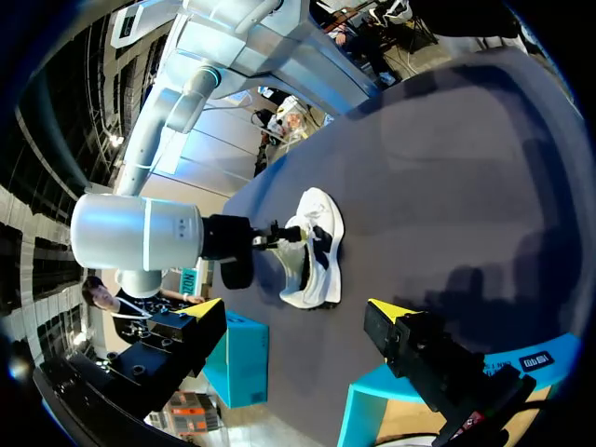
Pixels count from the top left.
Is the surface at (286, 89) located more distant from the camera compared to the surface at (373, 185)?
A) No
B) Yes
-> B
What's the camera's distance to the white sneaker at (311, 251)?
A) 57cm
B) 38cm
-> B
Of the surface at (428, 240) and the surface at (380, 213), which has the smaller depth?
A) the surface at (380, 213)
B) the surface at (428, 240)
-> B
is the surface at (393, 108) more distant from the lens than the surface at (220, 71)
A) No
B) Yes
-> A
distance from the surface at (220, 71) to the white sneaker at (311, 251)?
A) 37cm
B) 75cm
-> B
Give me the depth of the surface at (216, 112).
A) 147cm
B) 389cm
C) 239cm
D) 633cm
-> C
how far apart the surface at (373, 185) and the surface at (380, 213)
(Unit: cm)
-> 7cm
